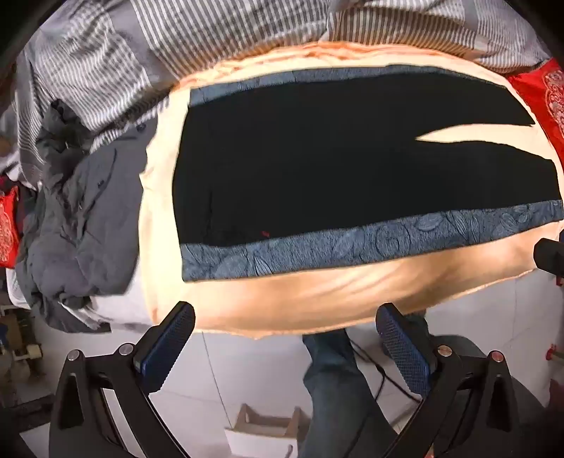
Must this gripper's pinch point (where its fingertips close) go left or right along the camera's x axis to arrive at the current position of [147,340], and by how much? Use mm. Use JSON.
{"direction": "left", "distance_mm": 58}

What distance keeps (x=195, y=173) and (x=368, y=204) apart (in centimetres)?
25.0

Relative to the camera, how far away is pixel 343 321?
1.018 feet

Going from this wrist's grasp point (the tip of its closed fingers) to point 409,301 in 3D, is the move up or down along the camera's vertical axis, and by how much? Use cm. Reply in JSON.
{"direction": "down", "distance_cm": 6.0}

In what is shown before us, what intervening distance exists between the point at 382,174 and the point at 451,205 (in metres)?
0.112

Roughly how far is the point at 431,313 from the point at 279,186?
799 mm

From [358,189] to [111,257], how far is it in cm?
43.8

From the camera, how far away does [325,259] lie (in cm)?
25.7

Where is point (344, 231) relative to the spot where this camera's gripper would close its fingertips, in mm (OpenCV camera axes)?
(73, -45, 125)

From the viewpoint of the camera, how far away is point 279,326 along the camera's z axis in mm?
321

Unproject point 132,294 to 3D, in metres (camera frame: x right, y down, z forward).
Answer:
(-0.290, 0.105, 0.335)

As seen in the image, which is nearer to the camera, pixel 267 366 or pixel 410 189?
pixel 410 189

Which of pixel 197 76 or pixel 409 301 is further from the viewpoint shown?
pixel 197 76

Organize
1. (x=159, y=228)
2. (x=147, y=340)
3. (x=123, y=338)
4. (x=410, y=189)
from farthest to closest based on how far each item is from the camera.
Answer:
(x=123, y=338), (x=159, y=228), (x=410, y=189), (x=147, y=340)

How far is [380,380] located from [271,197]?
839 millimetres

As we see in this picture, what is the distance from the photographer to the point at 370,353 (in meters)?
0.695

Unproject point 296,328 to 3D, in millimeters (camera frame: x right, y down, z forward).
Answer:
(20, 139, 321)

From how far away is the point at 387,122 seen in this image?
0.276m

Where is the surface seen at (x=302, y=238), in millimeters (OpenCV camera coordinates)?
(23, -2, 262)

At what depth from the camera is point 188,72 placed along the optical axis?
33.7 centimetres

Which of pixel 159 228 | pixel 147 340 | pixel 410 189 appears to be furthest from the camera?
pixel 159 228

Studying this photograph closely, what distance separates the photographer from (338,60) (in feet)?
1.091

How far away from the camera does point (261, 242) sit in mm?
270

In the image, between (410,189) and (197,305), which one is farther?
(197,305)

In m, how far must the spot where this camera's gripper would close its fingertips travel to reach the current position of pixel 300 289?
0.159

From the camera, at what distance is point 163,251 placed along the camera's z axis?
30.6cm

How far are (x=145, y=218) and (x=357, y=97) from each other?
40.9 cm
